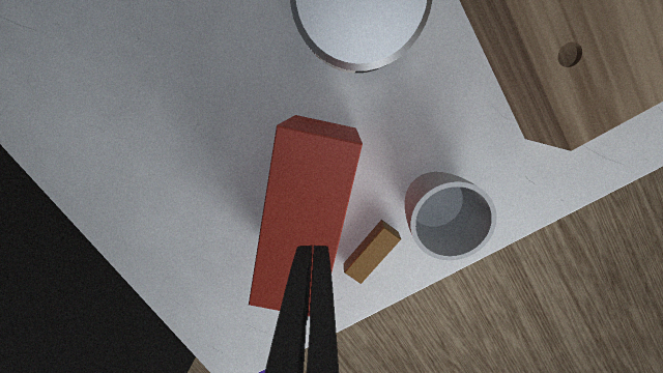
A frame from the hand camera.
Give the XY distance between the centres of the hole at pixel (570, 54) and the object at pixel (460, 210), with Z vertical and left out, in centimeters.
11.5 centimeters

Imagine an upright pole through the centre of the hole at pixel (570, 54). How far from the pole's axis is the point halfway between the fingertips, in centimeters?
17.1 centimeters

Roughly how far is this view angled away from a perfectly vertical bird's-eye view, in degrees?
17 deg

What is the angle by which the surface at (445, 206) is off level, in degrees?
0 deg

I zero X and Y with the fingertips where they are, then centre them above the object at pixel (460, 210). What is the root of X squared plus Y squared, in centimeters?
8.9 centimeters

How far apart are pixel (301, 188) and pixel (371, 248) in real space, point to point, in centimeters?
10.2 centimeters

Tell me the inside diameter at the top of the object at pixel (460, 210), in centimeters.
4.9 centimeters

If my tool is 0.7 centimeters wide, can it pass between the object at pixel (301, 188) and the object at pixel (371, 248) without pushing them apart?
Yes

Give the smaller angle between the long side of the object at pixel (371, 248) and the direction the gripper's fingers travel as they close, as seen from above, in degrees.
53 deg

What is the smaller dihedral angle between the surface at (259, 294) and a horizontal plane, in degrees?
0 deg

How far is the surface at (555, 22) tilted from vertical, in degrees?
90 deg

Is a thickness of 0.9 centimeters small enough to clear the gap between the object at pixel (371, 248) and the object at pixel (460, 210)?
Yes

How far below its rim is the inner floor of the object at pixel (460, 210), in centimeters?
4.1 centimeters

